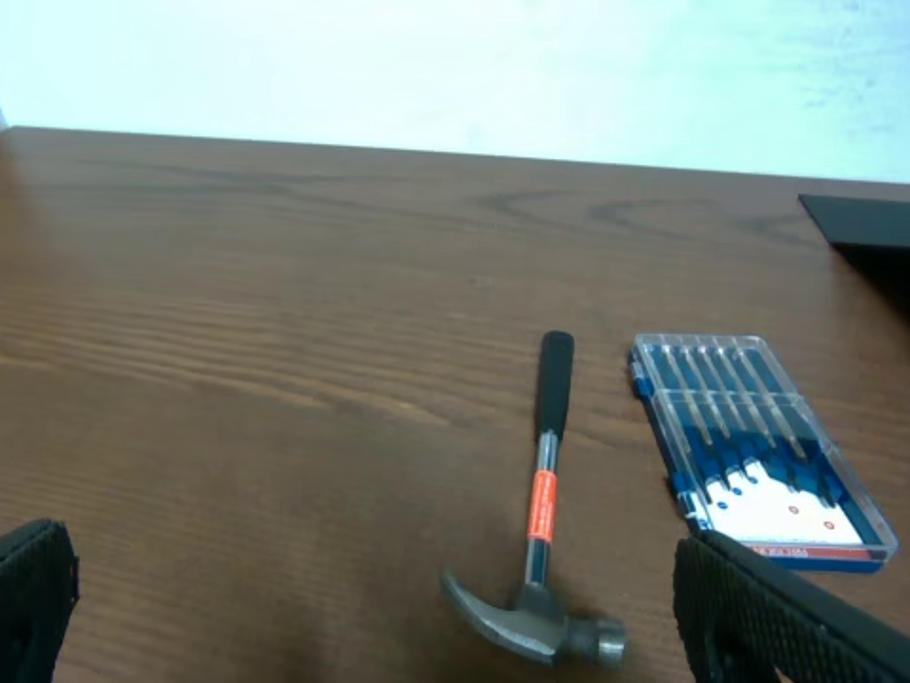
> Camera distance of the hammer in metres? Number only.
0.21
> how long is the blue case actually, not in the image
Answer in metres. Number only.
0.13
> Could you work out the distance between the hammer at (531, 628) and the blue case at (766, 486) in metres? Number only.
0.13
